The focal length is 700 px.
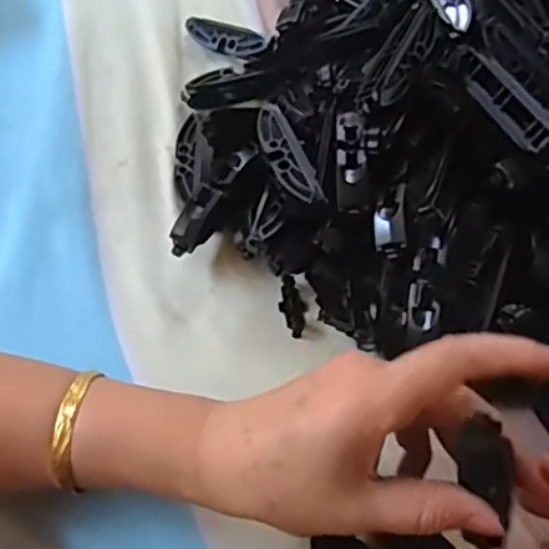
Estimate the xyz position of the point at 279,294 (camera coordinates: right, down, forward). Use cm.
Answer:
(0.1, 1.1, 38.7)

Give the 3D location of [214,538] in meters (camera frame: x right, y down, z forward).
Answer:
(-0.029, 0.122, 0.326)

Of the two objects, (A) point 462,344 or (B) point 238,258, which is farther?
(B) point 238,258

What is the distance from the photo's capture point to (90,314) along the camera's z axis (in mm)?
381

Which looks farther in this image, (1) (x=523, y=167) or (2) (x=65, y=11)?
(2) (x=65, y=11)

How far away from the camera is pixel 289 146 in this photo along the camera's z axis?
37.6 cm

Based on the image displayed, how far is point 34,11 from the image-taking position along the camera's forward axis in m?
0.502

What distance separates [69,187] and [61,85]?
3.48 inches

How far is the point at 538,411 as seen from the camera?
0.357 m

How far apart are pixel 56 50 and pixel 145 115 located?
92mm

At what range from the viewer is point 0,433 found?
28.9 centimetres

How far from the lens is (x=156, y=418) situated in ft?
0.947

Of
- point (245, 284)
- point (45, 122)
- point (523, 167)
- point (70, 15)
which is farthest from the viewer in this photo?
point (70, 15)

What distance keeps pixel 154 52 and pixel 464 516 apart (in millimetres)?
365

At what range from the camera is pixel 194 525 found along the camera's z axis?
1.075 feet

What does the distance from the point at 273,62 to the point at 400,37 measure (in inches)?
4.00

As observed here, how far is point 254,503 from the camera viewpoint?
0.266 metres

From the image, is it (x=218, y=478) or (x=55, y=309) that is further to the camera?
(x=55, y=309)

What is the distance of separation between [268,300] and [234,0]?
0.254 metres

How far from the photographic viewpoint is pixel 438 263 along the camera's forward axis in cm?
34.9

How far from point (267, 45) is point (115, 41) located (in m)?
0.117

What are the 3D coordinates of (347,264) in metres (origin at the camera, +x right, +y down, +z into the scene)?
(0.039, -0.006, 0.387)

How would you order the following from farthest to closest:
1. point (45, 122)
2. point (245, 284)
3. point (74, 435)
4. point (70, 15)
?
1. point (70, 15)
2. point (45, 122)
3. point (245, 284)
4. point (74, 435)
